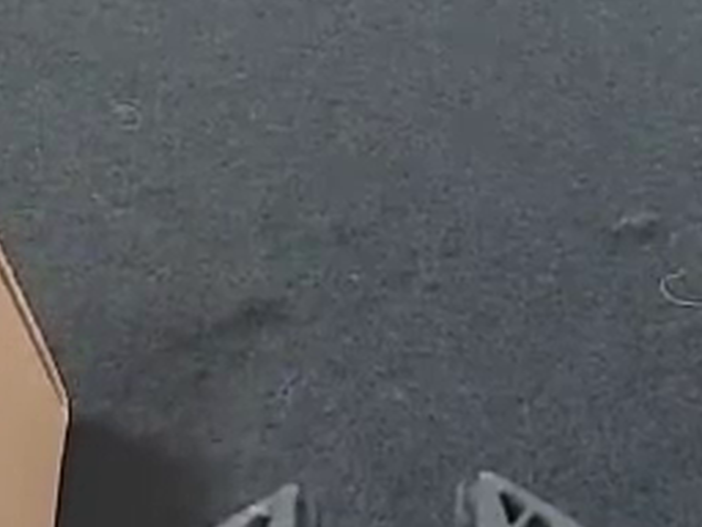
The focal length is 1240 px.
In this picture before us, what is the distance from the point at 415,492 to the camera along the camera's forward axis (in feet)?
0.823

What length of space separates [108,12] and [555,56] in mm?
136

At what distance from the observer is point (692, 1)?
1.165 ft

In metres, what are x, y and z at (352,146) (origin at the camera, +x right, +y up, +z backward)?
(0.000, 0.030, -0.330)

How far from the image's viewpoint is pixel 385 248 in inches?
11.88

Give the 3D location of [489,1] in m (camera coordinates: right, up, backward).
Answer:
(0.041, 0.076, -0.367)

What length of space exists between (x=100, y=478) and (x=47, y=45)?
161mm

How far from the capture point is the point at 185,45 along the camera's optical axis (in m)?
0.370

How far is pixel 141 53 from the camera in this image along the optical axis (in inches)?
14.57

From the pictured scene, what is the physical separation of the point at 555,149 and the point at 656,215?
35 millimetres

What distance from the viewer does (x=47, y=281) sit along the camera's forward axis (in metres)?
0.310

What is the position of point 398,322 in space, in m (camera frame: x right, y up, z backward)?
(0.011, -0.013, -0.283)

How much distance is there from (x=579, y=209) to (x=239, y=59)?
4.52 inches

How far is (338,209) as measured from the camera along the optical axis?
1.029 feet

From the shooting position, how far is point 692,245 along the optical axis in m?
0.289

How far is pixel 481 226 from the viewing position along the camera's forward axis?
30.2 centimetres
